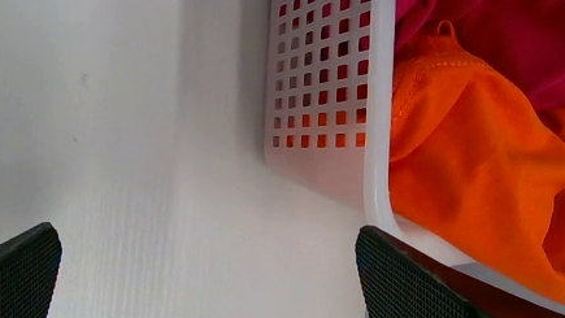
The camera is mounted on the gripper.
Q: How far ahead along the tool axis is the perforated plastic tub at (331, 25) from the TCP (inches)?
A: 4.9
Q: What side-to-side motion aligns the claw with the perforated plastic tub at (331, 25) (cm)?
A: 5.8 to the right
